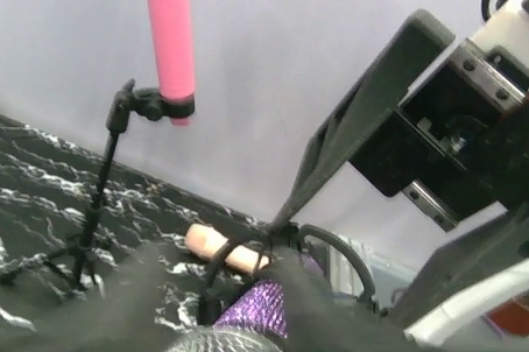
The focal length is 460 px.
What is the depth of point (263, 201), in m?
0.872
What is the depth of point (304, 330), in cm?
8.2
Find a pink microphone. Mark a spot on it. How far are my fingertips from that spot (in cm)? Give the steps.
Where the fingertips would meet: at (221, 257), depth: about 14.9 cm
Pink microphone: at (177, 43), depth: about 38.7 cm
Ahead = object depth - fingertip depth = 38.7 - 14.9 = 23.8 cm
Right of the fingertips: about -4.0 cm
Down from the fingertips: about -15.3 cm
Straight-line distance = sqrt(ahead^2 + right^2 + down^2) = sqrt(23.8^2 + (-4.0)^2 + (-15.3)^2) = 28.6 cm
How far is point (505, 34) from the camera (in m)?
0.206
